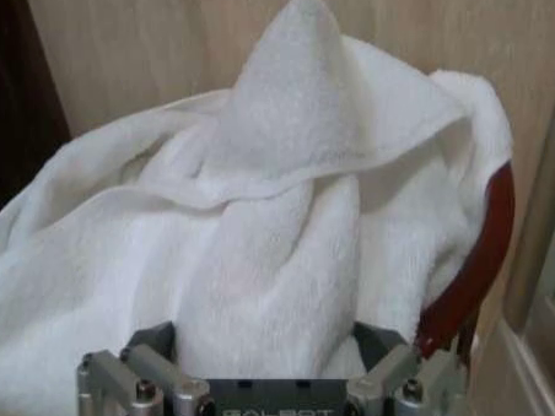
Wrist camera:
depth offset pixel [77, 70] relative to pixel [47, 243]: 0.155 metres.
pixel [478, 108] camera range: 0.303 metres.
pixel [96, 5] depth (from camera): 0.357 metres.
pixel [496, 49] distance from lens: 0.386 metres.
pixel [545, 378] depth estimate: 0.474 metres.
camera-to-pixel [294, 192] distance: 0.226 metres.
distance between pixel [478, 108] and pixel [294, 192]: 0.165 metres.
line length pixel [545, 378] to pixel [47, 243]: 0.521 metres.
